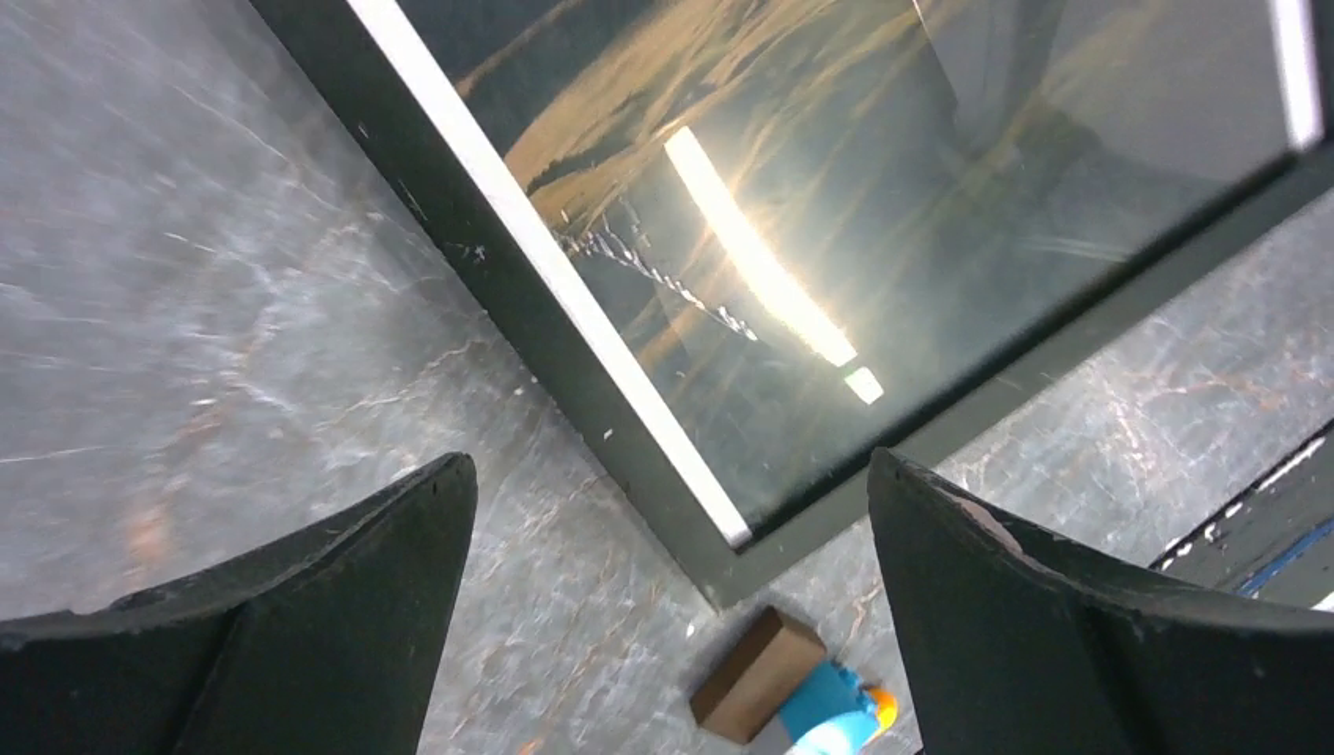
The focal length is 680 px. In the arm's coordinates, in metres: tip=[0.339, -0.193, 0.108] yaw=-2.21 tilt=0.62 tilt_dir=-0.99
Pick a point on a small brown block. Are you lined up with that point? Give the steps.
Small brown block: pixel (776, 653)
Going straight down, the gripper lands at: (609, 361)
Gap right in the picture ≈ 0.066 m
Gap up in the picture ≈ -0.136 m
Picture right, in the arm's axes = (cos(yaw), sin(yaw)) = (cos(-2.21), sin(-2.21)) = (-0.597, -0.803)
Picture up, in the arm's axes = (-sin(yaw), cos(yaw)) = (0.803, -0.597)
Move = gap right × picture right + gap up × picture up = 0.066 × (-0.597, -0.803) + (-0.136) × (0.803, -0.597) = (-0.149, 0.028) m
Target = tip + move = (0.339, -0.193) + (-0.149, 0.028) = (0.190, -0.165) m
Distance to move = √((-0.149)² + 0.028²) = 0.152 m
Lined up (within 0.02 m)? 0.152 ≥ 0.02, so no
